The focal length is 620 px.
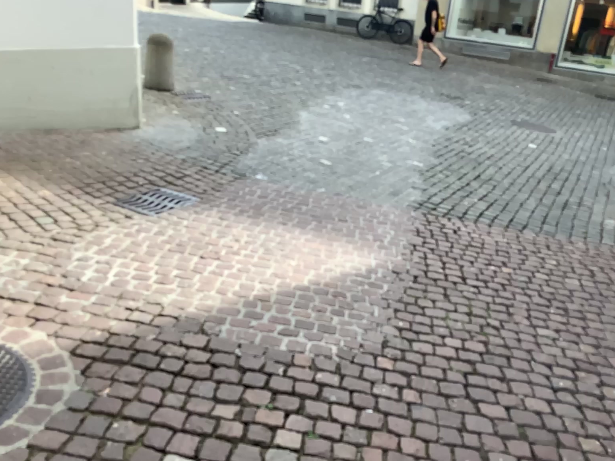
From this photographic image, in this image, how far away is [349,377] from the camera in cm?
257

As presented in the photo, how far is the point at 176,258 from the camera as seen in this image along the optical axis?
3.48 meters

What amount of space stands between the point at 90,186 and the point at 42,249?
1.19 metres

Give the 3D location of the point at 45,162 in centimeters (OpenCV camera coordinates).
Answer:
(-204, -52, 485)

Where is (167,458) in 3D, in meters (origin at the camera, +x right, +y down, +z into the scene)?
(-0.44, 0.72, 1.96)

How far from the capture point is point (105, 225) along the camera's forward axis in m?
3.79

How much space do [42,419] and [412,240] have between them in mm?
2887

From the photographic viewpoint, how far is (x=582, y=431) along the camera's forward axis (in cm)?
242

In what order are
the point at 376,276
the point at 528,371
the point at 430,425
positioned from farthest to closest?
the point at 376,276, the point at 528,371, the point at 430,425

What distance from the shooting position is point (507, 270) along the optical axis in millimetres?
4065

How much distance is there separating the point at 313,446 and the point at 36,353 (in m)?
1.14

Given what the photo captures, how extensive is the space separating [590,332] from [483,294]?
0.60 m

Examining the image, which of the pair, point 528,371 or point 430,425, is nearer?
point 430,425

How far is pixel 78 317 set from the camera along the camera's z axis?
2.71 m

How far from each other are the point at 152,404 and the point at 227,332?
623mm

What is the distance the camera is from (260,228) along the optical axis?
414 centimetres

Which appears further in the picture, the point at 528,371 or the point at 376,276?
the point at 376,276

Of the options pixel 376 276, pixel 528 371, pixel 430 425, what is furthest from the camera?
pixel 376 276

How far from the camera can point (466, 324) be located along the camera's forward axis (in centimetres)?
322

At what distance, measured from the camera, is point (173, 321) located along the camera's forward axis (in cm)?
280

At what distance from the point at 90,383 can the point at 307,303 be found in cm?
124

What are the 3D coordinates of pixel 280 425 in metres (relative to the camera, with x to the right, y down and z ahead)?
(-0.09, 0.69, 2.20)
